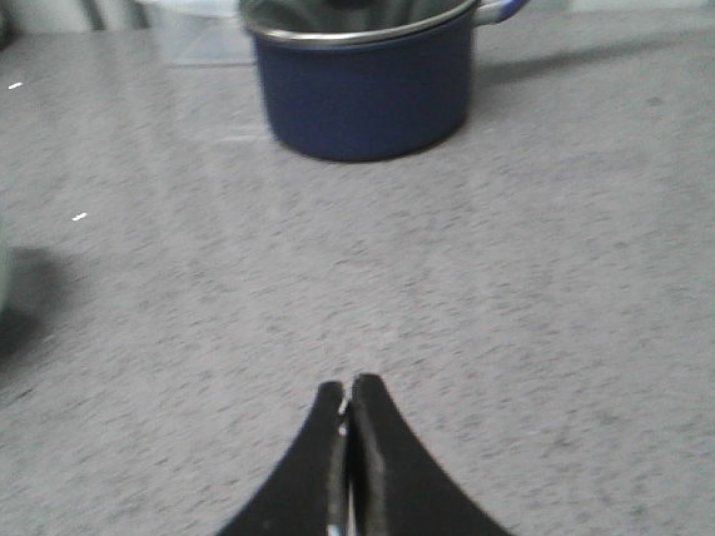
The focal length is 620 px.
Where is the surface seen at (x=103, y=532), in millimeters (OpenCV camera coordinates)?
(-98, 102, 241)

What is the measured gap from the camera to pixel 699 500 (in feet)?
0.755

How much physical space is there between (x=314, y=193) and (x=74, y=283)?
155 mm

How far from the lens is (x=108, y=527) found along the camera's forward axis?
242mm

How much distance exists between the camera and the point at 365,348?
299mm

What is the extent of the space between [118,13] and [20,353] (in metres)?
0.512

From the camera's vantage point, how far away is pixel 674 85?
469mm

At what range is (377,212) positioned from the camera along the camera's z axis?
383 millimetres

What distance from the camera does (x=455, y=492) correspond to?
3.00 inches

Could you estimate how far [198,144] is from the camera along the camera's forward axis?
1.542 feet

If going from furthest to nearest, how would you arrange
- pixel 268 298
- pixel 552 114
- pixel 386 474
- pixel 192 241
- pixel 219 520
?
pixel 552 114 > pixel 192 241 > pixel 268 298 > pixel 219 520 > pixel 386 474

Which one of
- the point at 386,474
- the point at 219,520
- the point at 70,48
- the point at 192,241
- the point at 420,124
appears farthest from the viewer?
the point at 70,48

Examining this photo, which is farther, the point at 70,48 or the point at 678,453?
the point at 70,48

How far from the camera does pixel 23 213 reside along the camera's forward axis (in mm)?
419

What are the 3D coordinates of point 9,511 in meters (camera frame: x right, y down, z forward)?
(-0.141, 0.098, 0.250)

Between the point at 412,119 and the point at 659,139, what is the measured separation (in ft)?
0.539

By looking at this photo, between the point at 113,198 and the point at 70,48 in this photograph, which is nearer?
the point at 113,198

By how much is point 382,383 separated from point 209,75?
51.8cm

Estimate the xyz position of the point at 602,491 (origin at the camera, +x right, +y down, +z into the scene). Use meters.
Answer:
(0.092, 0.083, 0.236)

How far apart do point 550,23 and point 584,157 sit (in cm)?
23.9

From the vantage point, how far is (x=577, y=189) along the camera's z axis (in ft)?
1.250

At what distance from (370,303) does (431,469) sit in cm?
24.0

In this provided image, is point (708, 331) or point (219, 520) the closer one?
point (219, 520)
